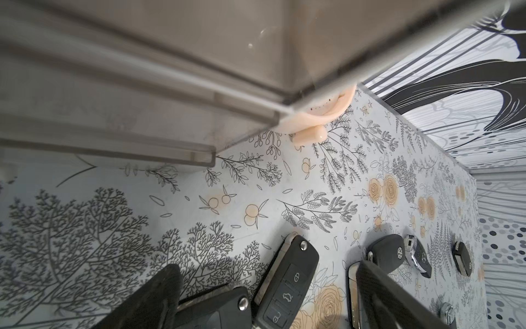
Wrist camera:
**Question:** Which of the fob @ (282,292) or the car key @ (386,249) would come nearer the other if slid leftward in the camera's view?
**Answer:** The car key

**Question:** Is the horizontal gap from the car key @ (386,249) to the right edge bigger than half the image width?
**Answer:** No

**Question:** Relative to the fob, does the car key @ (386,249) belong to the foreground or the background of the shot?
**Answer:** The background

